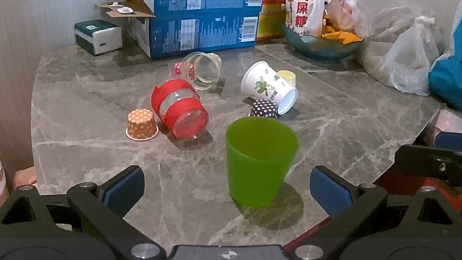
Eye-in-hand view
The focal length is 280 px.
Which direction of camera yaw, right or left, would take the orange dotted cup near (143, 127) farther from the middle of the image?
right
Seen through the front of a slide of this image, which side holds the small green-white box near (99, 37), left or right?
left
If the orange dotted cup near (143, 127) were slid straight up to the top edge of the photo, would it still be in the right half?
no
